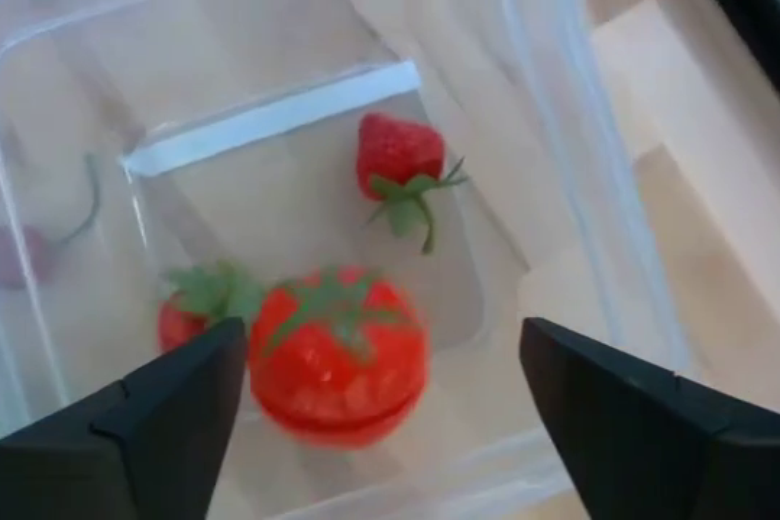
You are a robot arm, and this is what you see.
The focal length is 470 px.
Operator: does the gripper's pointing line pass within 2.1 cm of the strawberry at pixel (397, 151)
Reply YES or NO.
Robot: NO
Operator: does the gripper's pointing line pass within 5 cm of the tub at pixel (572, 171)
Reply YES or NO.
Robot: NO
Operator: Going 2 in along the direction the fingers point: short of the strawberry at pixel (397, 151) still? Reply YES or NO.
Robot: YES
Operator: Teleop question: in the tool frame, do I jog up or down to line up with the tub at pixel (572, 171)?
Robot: up
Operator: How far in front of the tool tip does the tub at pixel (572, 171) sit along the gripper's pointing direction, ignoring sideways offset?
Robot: around 0.099 m
